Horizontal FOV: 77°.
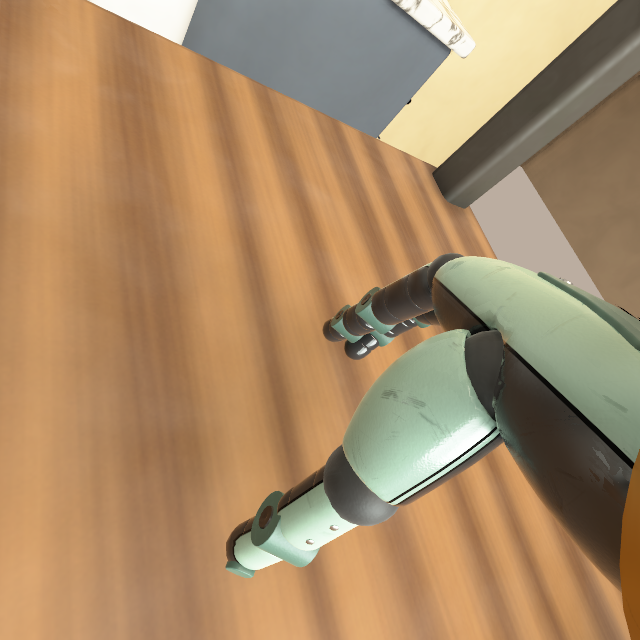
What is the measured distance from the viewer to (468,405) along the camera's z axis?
7.2 cm

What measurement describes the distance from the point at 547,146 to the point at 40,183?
18.715ft

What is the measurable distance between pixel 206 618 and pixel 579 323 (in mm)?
155

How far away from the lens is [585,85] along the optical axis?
0.370 meters

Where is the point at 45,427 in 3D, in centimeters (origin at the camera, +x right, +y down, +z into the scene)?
(-9.7, 3.8, 14.1)

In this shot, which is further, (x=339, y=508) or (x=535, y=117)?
(x=535, y=117)

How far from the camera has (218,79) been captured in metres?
0.312

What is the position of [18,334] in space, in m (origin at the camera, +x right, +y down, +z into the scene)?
(-0.113, 0.005, 0.150)

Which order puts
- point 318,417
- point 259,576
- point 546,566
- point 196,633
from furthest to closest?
1. point 546,566
2. point 318,417
3. point 259,576
4. point 196,633

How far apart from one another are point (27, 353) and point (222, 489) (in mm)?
92

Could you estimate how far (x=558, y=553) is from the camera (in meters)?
0.281

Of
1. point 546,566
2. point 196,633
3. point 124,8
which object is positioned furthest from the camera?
point 124,8

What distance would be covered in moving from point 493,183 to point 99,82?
40.8 centimetres

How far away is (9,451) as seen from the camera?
13.3 cm

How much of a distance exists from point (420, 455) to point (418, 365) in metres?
0.017

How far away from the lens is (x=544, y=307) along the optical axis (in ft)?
0.237

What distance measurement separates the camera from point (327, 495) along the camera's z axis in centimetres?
9.0

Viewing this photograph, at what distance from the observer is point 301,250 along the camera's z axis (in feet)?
0.894

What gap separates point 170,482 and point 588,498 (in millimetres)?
146

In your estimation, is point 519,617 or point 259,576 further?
point 519,617

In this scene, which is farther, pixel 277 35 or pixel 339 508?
pixel 277 35

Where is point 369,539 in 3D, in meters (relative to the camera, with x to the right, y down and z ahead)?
(0.024, 0.108, 0.197)

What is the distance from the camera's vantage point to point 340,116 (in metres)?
1.285
